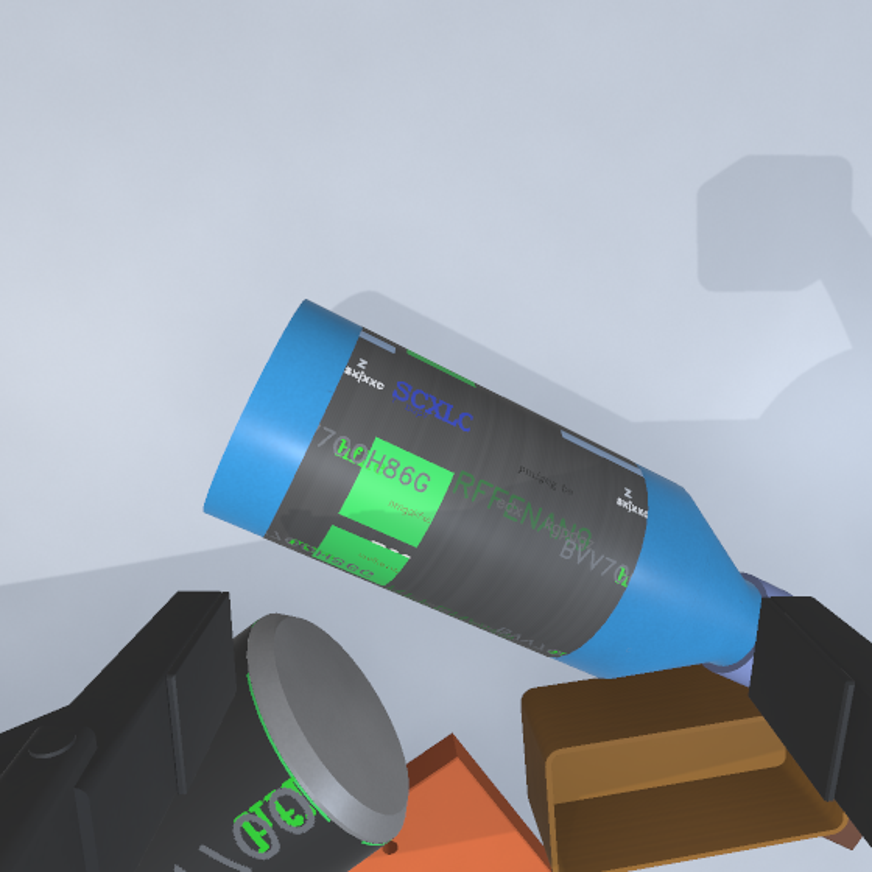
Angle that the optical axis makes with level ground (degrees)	77°
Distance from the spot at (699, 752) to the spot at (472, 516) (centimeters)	15.3 cm
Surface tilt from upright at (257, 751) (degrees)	57°
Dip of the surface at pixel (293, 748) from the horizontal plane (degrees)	51°
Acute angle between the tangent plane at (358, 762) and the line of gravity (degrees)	0°
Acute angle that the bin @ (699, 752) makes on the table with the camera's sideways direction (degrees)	6°
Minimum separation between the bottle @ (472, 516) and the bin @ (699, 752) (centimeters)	1.2 cm
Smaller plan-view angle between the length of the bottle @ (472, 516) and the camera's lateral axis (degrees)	27°
